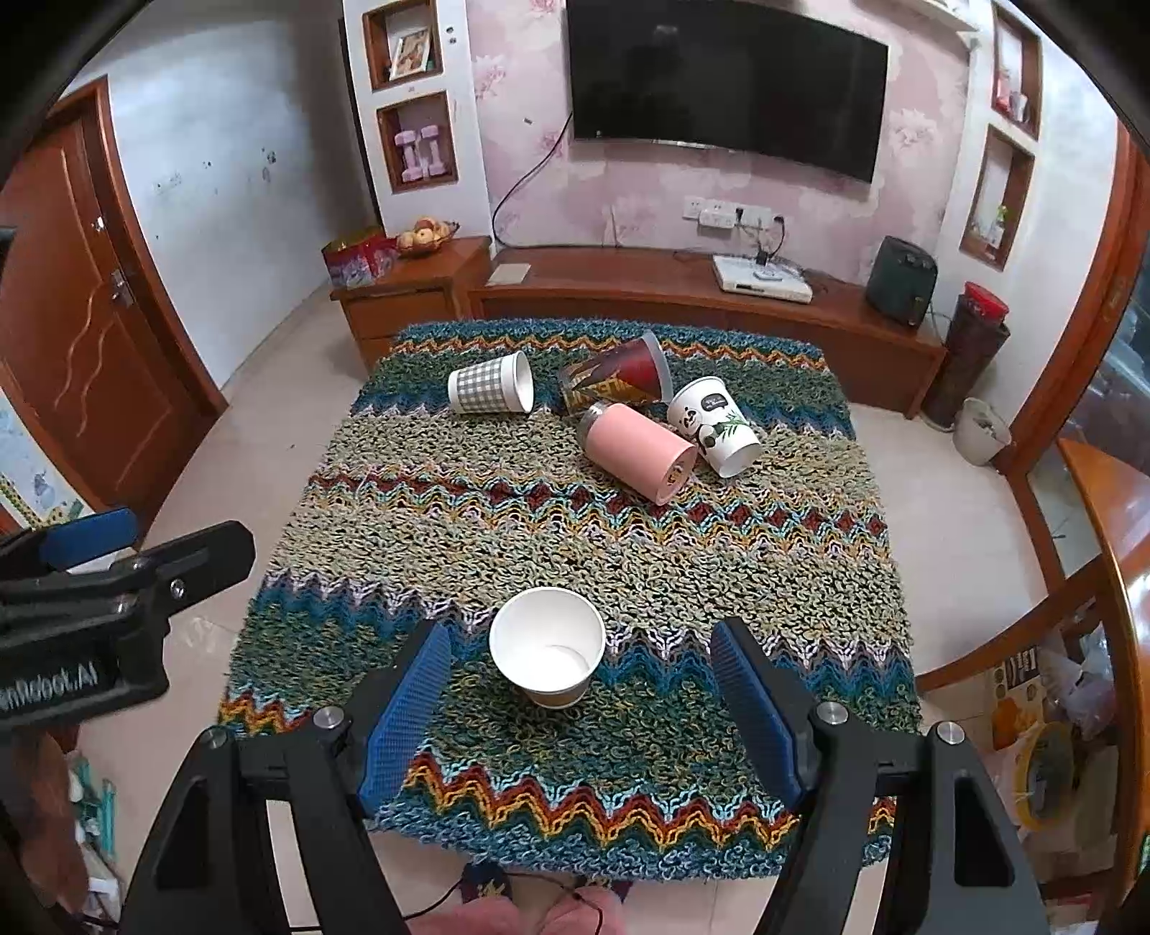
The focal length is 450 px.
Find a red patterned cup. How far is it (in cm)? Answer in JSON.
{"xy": [619, 376], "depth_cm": 44.7}
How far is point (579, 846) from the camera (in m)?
0.250
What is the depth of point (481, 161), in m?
1.180
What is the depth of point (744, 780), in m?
0.270
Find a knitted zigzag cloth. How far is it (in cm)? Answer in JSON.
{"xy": [576, 533], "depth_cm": 40.7}
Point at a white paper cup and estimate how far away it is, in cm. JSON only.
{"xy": [548, 646], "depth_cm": 26.8}
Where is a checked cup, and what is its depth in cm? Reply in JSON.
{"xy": [493, 383], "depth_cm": 45.9}
